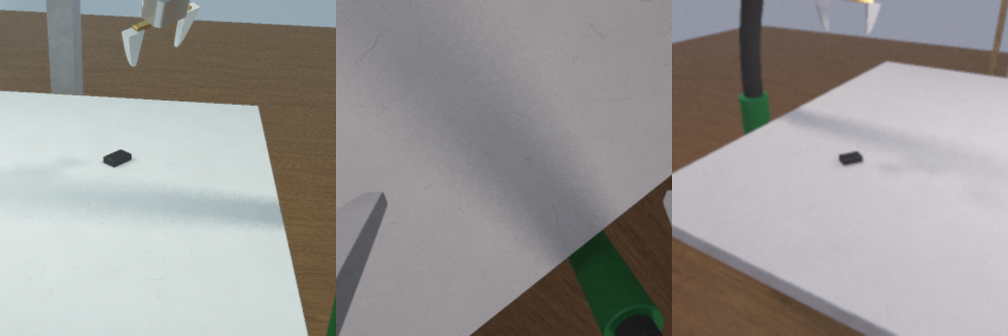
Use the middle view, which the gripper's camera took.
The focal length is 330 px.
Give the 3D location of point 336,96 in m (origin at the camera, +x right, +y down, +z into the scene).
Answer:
(-0.160, -0.069, 0.331)

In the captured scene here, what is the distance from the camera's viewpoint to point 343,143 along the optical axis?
34.8cm

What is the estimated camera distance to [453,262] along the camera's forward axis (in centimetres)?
41.0

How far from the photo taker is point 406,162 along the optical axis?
360mm

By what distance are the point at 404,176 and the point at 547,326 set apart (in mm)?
1285

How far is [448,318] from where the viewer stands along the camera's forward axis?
439mm

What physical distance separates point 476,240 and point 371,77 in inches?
8.33

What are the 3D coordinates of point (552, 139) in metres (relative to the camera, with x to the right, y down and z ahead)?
(0.055, -0.032, 0.366)

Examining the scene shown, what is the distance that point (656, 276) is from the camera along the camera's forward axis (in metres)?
1.385

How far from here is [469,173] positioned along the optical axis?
1.217 ft

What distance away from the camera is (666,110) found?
365mm

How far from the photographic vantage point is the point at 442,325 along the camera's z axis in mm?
443

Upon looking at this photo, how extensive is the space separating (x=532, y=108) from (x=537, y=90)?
0.019 meters

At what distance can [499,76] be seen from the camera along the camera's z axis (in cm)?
33.7

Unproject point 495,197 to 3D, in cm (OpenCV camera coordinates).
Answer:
(-0.9, 3.4, 38.4)
